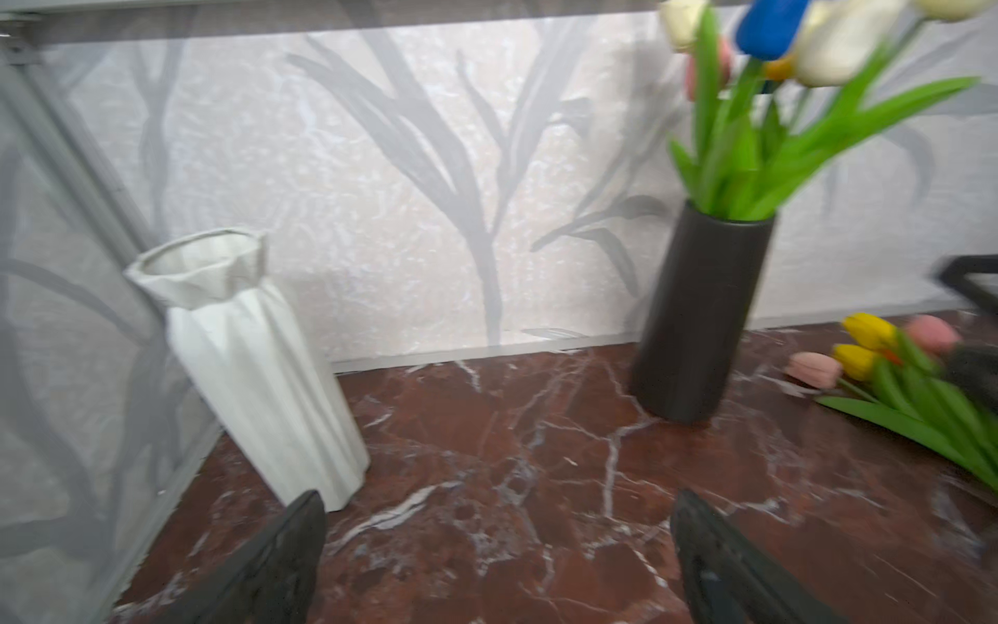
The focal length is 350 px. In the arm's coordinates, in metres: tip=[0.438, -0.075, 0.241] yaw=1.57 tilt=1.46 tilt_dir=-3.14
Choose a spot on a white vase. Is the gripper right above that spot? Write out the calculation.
White vase: pixel (259, 367)
Where the gripper would land: below the image
Gap right in the image: about -0.162 m
Gap up in the image: about 0.129 m
Image right, in the arm's axes = (cos(yaw), sin(yaw)) = (cos(1.57), sin(1.57)) = (0.001, 1.000)
Image up, in the arm's axes = (-sin(yaw), cos(yaw)) = (-1.000, 0.001)
Move = gap right * image right + gap up * image up = -0.162 * (0.001, 1.000) + 0.129 * (-1.000, 0.001) = (-0.129, -0.162) m
New position = tip + move = (0.438, -0.075) + (-0.129, -0.162) = (0.309, -0.237) m
Distance to move = sqrt((-0.129)^2 + (-0.162)^2) = 0.207 m
Lined up (within 0.02 m)? 0.207 >= 0.02, so no
